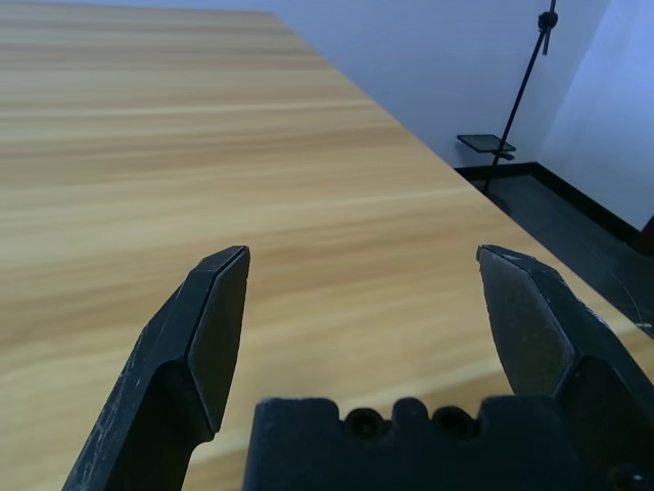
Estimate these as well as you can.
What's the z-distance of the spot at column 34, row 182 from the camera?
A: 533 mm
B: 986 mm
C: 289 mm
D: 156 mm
C
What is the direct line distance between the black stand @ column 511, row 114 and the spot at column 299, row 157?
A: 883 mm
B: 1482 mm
B
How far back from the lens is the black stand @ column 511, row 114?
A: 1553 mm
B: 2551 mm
A
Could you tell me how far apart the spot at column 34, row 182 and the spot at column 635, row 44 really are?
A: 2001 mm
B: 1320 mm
A
